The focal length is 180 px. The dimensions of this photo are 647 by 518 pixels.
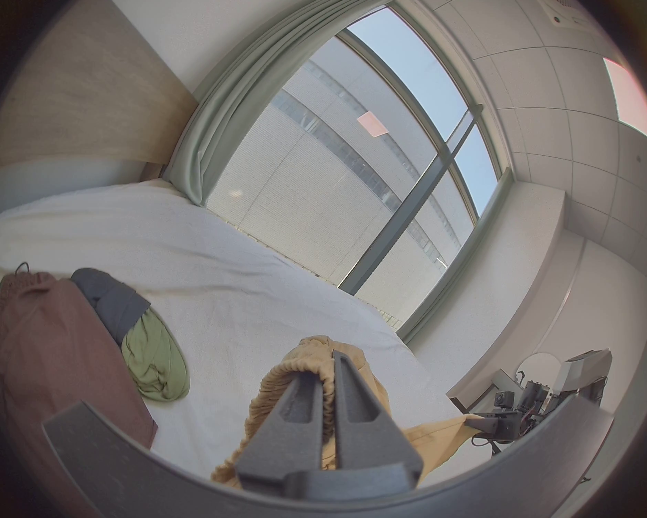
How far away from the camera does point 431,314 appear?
5.766 feet

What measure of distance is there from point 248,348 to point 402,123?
176.9cm

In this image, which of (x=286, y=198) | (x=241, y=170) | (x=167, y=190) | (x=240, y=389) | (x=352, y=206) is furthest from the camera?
(x=352, y=206)

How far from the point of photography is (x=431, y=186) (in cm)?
134.2

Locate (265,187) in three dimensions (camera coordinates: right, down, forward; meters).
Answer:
(-0.381, -0.473, 1.101)

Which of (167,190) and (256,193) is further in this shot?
(256,193)

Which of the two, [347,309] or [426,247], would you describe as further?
[426,247]

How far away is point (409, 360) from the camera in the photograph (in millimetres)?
959

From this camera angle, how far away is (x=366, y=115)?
1.09 meters

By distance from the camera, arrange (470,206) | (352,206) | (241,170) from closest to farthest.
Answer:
(241,170)
(352,206)
(470,206)

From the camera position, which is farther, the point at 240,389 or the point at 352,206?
the point at 352,206

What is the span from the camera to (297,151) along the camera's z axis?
107.1 centimetres

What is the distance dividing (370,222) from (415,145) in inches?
32.41

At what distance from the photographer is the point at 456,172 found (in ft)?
4.55

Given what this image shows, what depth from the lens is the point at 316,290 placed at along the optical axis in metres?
1.04

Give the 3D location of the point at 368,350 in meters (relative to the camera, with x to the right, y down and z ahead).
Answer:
(0.204, 0.418, 0.742)

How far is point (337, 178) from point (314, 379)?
52.54 inches

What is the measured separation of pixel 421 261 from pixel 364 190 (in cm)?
95.6

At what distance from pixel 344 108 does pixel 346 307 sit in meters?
1.38

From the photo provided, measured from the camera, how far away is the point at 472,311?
57.94 inches

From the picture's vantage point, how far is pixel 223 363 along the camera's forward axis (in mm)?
287

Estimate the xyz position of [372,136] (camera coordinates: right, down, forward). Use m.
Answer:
(0.373, -0.939, 1.171)

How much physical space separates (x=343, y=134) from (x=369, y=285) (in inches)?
48.87
